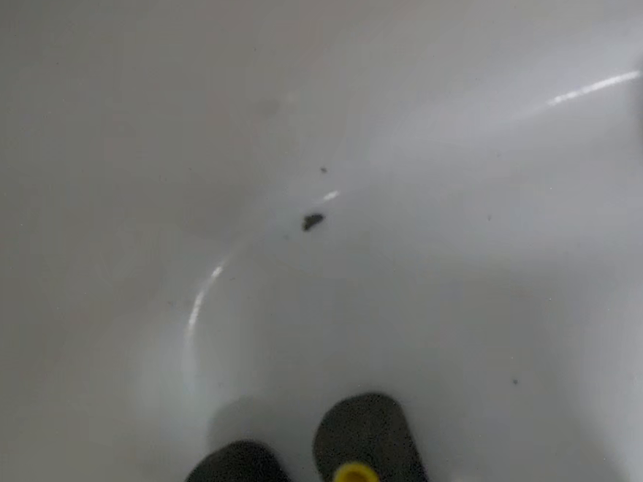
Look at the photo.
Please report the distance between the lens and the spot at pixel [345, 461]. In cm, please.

8.1 cm.

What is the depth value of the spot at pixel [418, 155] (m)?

0.075 m.

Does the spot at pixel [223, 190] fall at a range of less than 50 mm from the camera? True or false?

False.

